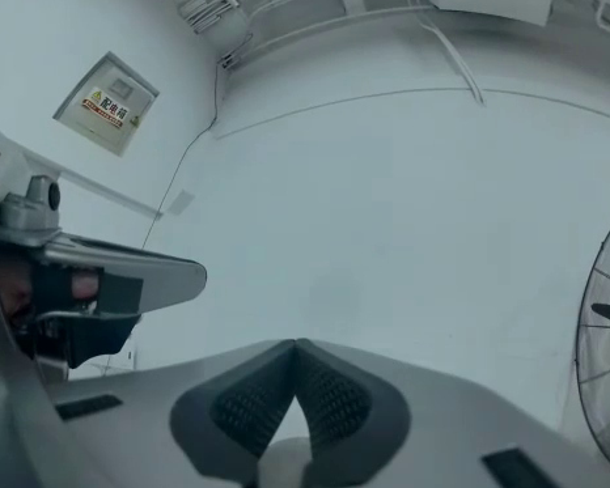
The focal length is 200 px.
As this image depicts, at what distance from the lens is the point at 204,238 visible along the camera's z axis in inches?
42.13

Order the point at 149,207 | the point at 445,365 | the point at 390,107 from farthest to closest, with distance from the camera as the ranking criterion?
1. the point at 149,207
2. the point at 390,107
3. the point at 445,365

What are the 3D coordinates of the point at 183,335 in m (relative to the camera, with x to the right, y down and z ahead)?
(-0.664, 0.512, 0.926)

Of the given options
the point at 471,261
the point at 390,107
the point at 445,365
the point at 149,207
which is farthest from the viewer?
the point at 149,207

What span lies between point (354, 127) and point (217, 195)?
874mm

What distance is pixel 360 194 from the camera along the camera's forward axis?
79.6 cm

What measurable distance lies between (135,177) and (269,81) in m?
1.271

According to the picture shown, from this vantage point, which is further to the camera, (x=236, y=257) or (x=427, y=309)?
(x=236, y=257)

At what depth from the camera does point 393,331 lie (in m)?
0.612

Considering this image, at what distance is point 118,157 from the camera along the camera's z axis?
0.834 m

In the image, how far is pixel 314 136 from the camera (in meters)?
0.982

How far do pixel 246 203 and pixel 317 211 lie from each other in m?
0.414

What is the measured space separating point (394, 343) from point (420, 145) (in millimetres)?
806

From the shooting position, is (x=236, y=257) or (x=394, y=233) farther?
(x=236, y=257)

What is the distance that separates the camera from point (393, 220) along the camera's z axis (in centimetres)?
71.8

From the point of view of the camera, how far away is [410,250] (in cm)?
66.5

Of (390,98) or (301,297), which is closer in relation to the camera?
(301,297)

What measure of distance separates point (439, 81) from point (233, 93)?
1667 mm

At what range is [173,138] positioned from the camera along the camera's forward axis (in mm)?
1151

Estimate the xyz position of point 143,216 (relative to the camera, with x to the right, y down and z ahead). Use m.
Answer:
(-1.041, -0.176, 1.041)

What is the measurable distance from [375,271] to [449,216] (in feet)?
1.143

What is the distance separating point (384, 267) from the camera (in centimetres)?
68.5

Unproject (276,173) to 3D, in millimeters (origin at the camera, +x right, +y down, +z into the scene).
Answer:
(-147, -376, 1004)
